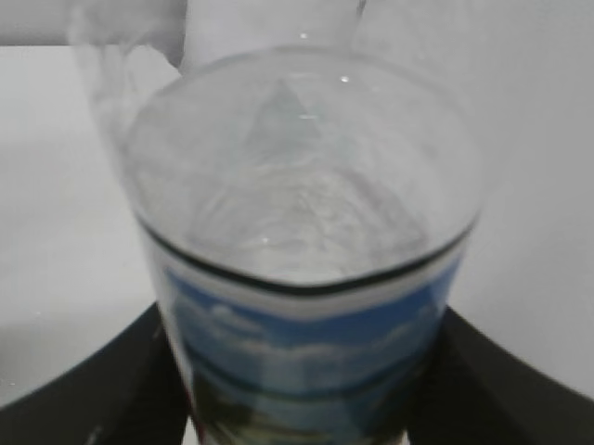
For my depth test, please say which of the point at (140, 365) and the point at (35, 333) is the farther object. the point at (35, 333)
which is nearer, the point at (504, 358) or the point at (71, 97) the point at (504, 358)
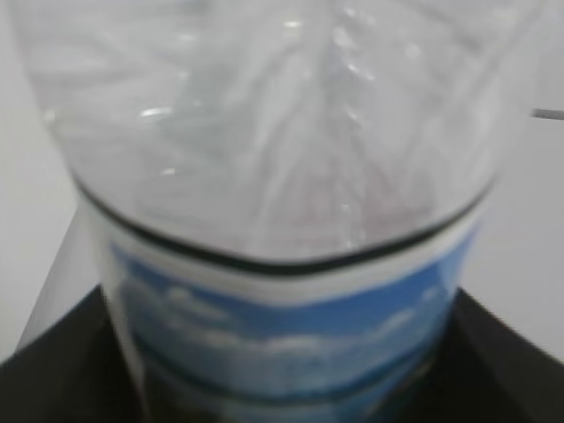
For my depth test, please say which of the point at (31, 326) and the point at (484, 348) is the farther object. the point at (31, 326)
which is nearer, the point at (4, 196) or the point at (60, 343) the point at (60, 343)
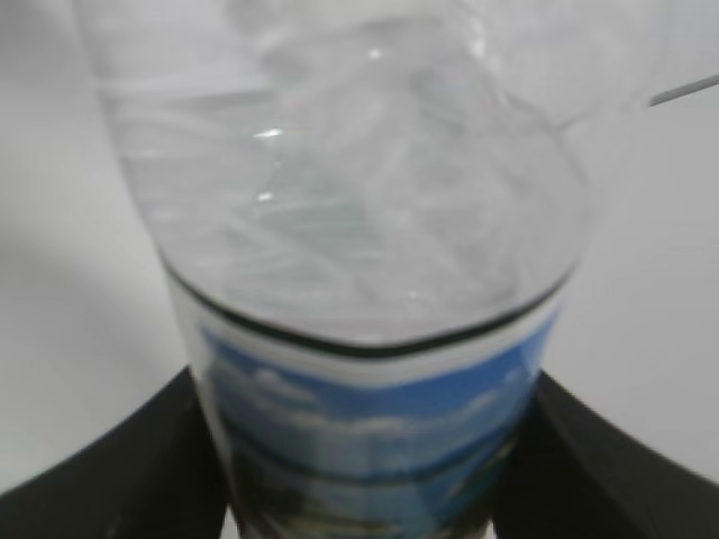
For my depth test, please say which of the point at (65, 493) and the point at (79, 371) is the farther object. the point at (79, 371)
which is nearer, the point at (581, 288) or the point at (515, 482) the point at (515, 482)
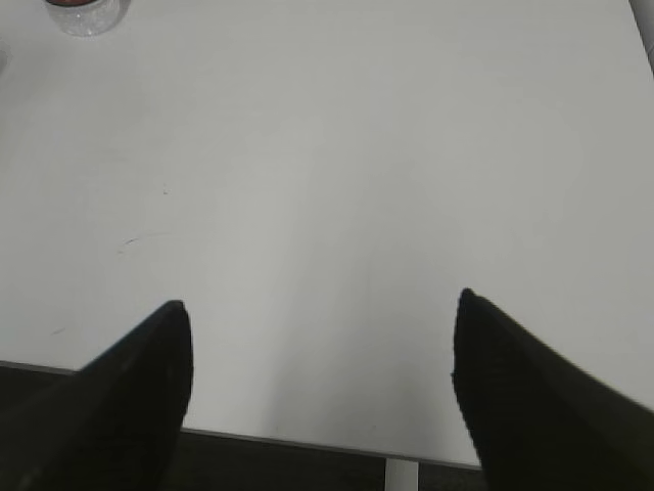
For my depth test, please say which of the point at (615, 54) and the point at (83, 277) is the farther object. the point at (615, 54)
